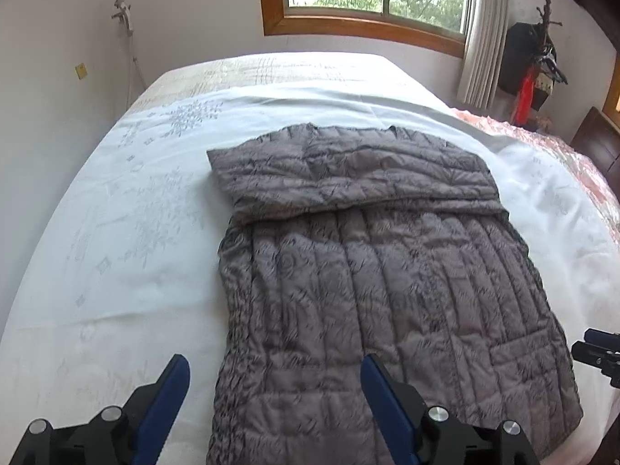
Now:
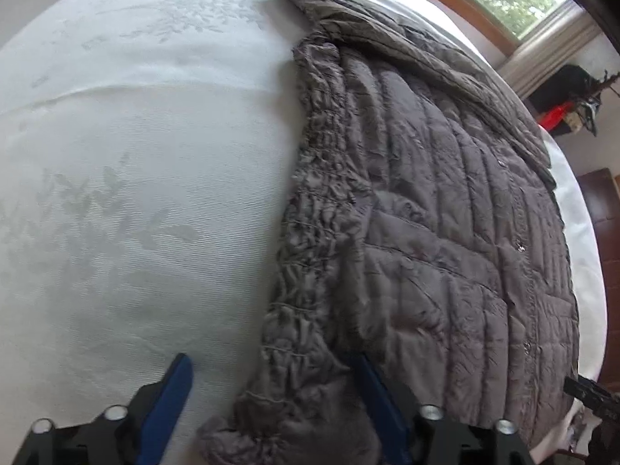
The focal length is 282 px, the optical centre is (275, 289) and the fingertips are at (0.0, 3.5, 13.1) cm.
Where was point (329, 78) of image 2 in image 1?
[238, 277]
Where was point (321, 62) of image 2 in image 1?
[234, 262]
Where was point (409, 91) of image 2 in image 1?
[304, 246]
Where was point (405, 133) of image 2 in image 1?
[292, 300]
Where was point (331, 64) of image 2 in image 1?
[242, 259]
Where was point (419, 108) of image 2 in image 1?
[311, 261]
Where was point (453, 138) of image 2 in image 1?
[343, 273]
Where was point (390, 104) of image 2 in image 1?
[283, 277]
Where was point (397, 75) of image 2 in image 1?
[294, 233]
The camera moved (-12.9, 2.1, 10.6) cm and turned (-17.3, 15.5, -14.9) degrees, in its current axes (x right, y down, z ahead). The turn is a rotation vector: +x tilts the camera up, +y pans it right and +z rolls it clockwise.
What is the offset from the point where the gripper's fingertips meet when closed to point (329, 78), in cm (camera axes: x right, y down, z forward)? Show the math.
In image 1: (238, 277)
Lens distortion: too large to triangulate
Depth by eye ≈ 13.7 cm
Right of the camera ≈ 3.3 cm
Down from the camera ≈ -13.2 cm
Offset = (right, down, depth) - fingertips = (3.3, -13.2, 13.7) - (0.0, 3.5, 13.1) = (3.3, -16.7, 0.6) cm
Between the fingers? no
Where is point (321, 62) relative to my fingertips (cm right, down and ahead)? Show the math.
In image 1: (234, 262)
Lens distortion: too large to triangulate
Depth by eye ≈ 14.0 cm
Right of the camera ≈ 3.0 cm
Down from the camera ≈ -15.1 cm
Offset = (right, down, depth) - fingertips = (3.0, -15.1, 14.0) - (0.0, 3.5, 13.1) = (3.0, -18.6, 0.9) cm
Between the fingers? no
